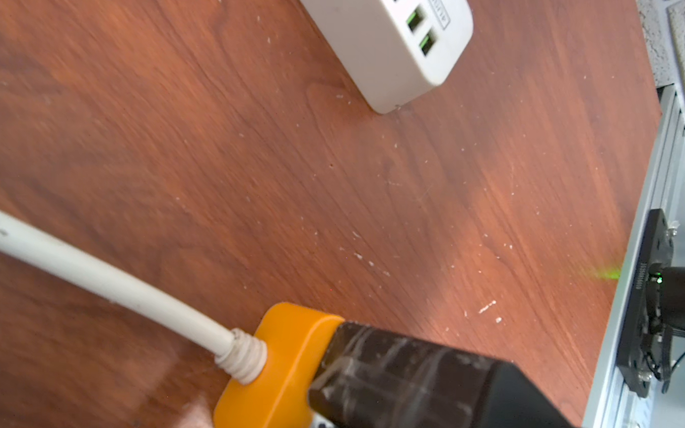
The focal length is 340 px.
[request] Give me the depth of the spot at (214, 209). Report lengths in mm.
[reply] 110 millimetres
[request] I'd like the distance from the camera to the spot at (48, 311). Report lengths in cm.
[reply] 8.2 centimetres
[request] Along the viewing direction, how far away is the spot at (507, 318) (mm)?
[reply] 214 millimetres
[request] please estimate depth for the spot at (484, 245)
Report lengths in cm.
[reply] 20.0 centimetres
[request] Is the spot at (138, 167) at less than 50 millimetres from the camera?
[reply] No
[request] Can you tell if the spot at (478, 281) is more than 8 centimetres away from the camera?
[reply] Yes
